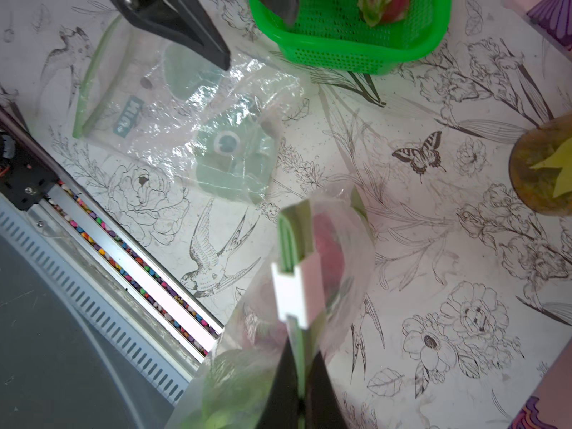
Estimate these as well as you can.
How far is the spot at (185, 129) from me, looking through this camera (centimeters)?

40.6

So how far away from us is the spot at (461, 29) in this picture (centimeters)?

39.7

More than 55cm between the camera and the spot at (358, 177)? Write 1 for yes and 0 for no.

0

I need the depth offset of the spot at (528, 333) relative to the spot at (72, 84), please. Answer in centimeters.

-5.8

